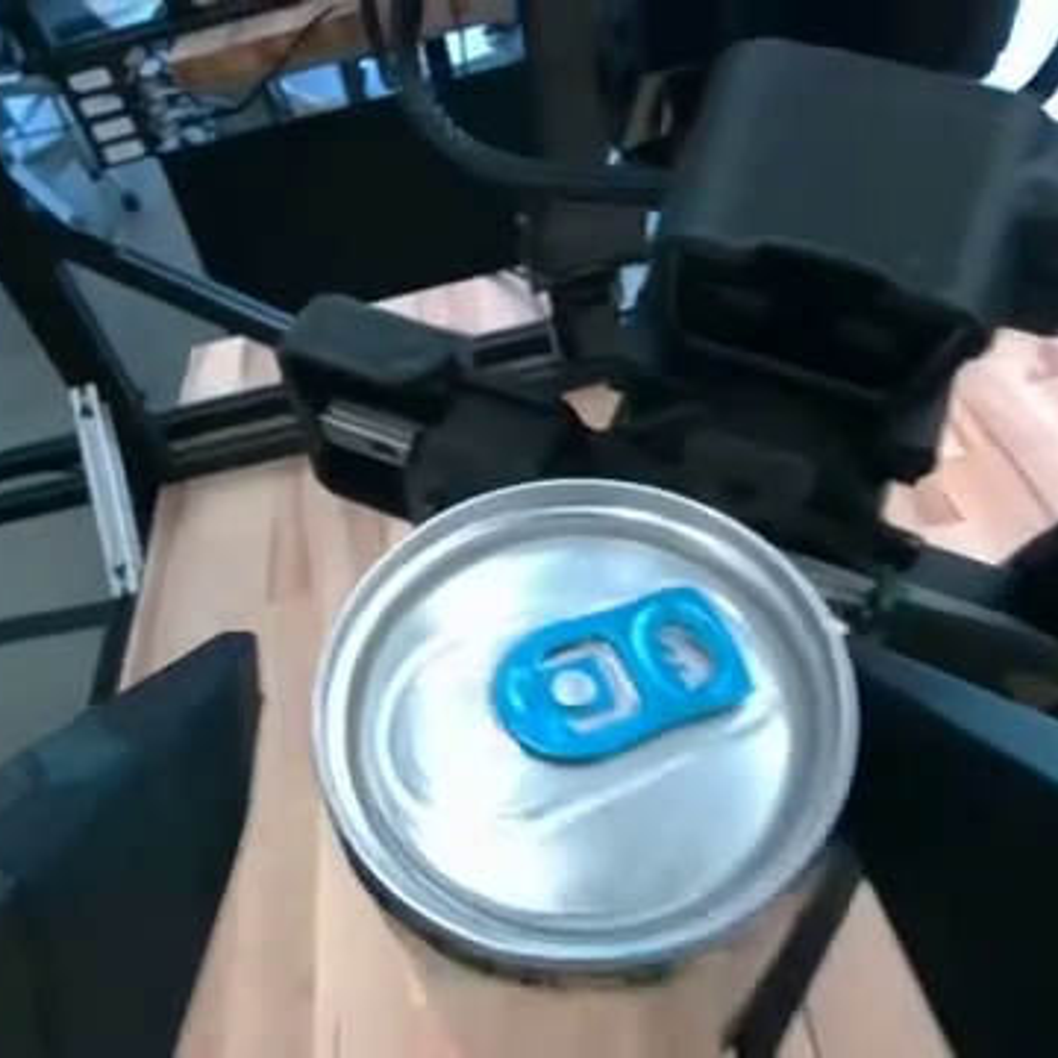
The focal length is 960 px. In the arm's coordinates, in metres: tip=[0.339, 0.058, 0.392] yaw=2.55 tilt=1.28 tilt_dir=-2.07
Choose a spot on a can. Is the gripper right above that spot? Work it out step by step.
Can: at (586, 700)
Where the gripper would land: (559, 692)
Error right in the image ≈ 0.005 m
Error up in the image ≈ -0.012 m
Image right, in the arm's axes = (cos(yaw), sin(yaw)) = (cos(2.55), sin(2.55)) = (-0.830, 0.558)
Image up, in the arm's axes = (-sin(yaw), cos(yaw)) = (-0.558, -0.830)
Move = error right * image right + error up * image up = 0.005 * (-0.830, 0.558) + (-0.012) * (-0.558, -0.830) = (0.003, 0.013) m
New position = tip + move = (0.339, 0.058) + (0.003, 0.013) = (0.342, 0.071) m
Length of the move = sqrt(0.003^2 + 0.013^2) = 0.013 m
Lined up (within 0.02 m)? 0.013 < 0.02, so yes
